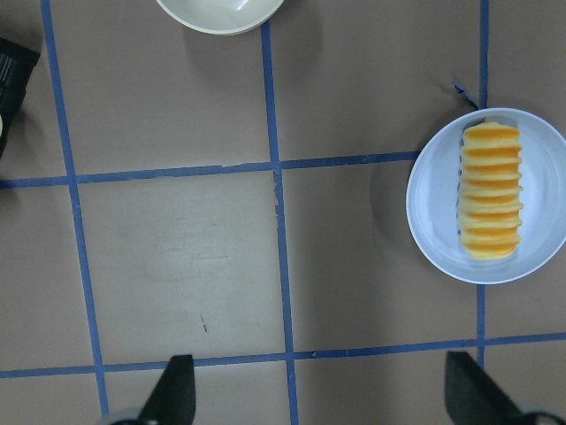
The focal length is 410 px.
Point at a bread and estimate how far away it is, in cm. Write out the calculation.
Location: (491, 204)
Endpoints: (490, 120), (490, 259)
Apparent size = 259 - 120 = 139 px
True size ≈ 15.4 cm
Distance from the camera = focal length * true size / apparent size = 410 * 15.4 / 139 = 45.4 cm
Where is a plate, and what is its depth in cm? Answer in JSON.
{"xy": [433, 204], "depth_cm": 48.7}
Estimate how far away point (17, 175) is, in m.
0.479
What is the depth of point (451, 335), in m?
0.515
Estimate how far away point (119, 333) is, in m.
0.510
